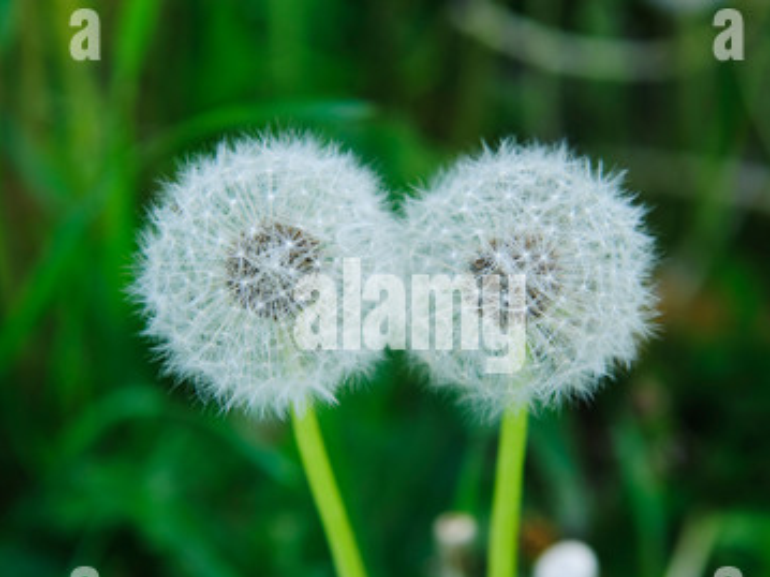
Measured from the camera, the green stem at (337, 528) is 28.9 cm away.
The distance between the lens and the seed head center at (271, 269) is 26.6 cm.
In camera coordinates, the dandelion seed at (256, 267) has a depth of 26.8 cm.
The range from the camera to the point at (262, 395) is 27.3 cm.
